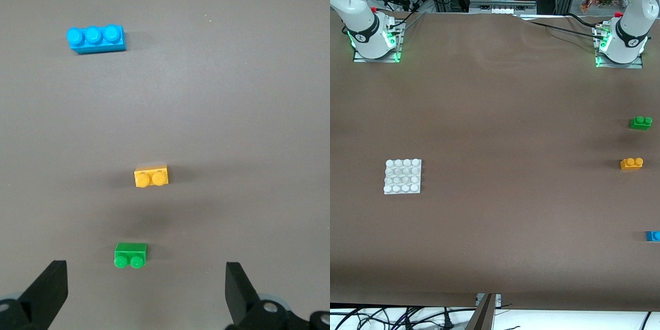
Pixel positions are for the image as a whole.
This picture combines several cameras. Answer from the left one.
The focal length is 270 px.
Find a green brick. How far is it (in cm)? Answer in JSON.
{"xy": [129, 256], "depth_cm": 54.5}
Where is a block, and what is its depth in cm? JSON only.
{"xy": [150, 177], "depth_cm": 51.9}
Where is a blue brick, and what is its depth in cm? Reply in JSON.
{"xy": [96, 38], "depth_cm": 45.2}
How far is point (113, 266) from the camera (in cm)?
59.2
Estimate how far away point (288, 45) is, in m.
0.501
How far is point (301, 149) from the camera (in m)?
0.539
